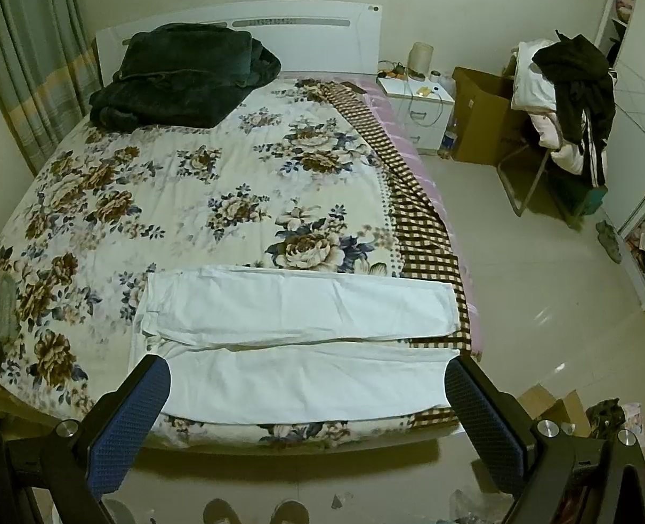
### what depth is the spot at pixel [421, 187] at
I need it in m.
0.396 m

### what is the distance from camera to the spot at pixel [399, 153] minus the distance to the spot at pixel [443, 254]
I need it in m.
0.095 m

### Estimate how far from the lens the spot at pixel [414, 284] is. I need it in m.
0.316 m

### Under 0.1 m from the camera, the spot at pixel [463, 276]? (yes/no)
no

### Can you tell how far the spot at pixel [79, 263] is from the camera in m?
0.292 m

